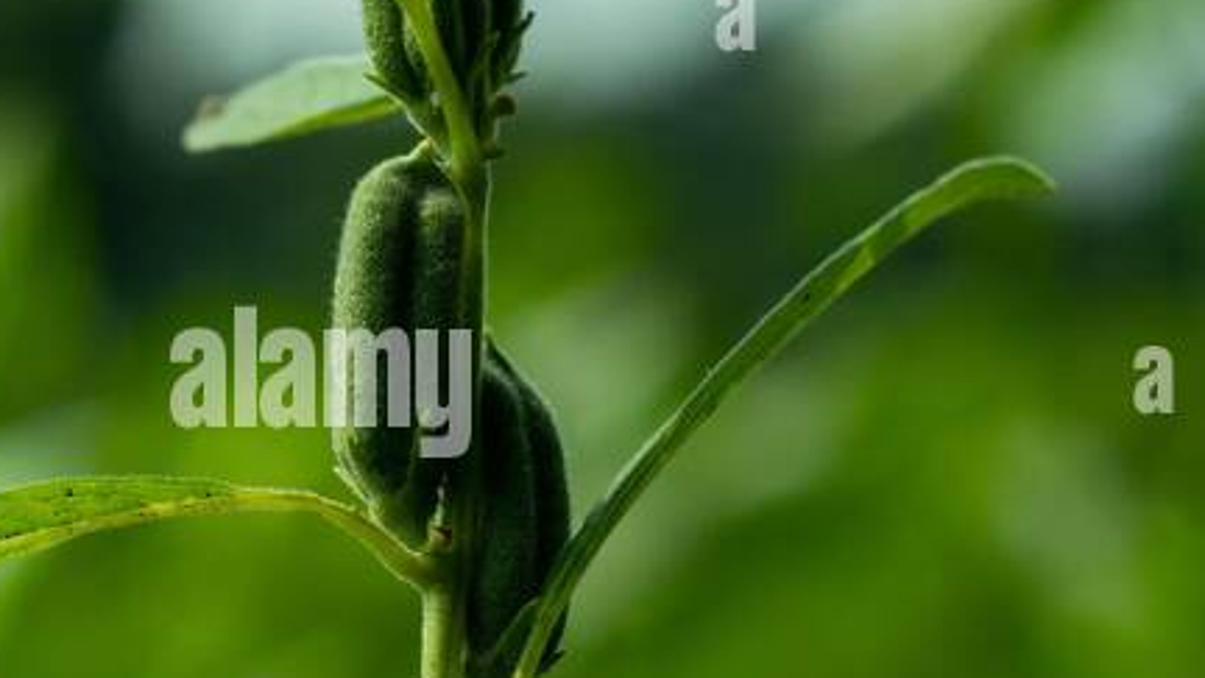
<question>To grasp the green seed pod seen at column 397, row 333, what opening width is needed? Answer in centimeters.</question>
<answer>About 0.9 cm</answer>
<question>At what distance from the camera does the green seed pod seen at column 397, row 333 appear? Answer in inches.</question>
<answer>About 16.3 in</answer>
